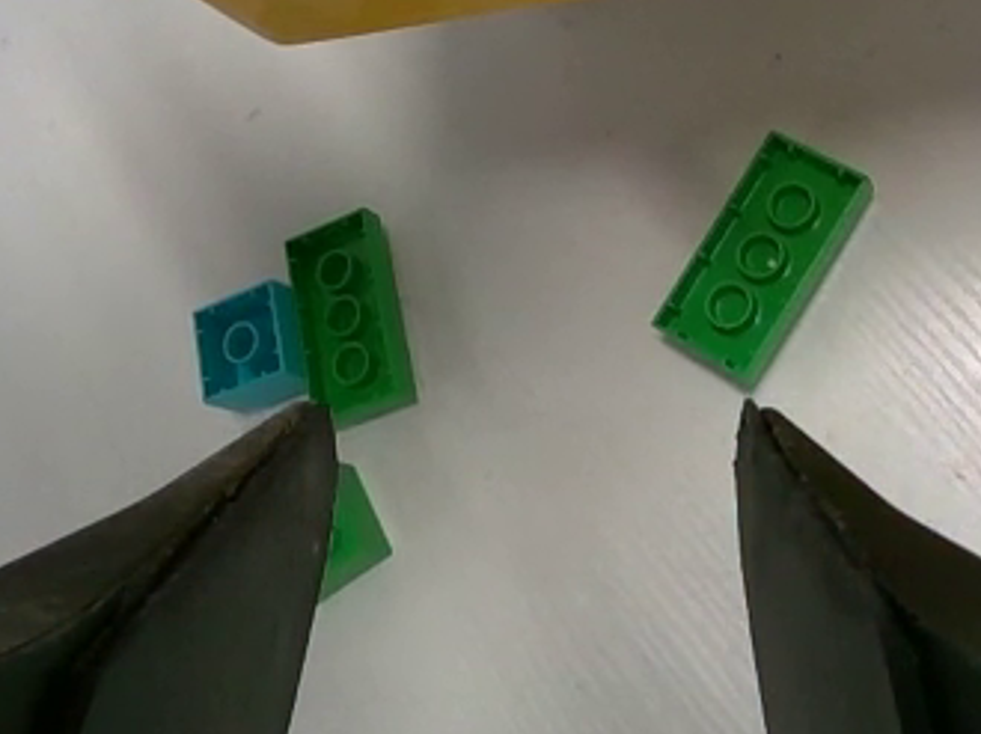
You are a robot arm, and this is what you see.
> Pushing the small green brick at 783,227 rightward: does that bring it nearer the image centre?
no
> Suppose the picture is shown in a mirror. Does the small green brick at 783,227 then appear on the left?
yes
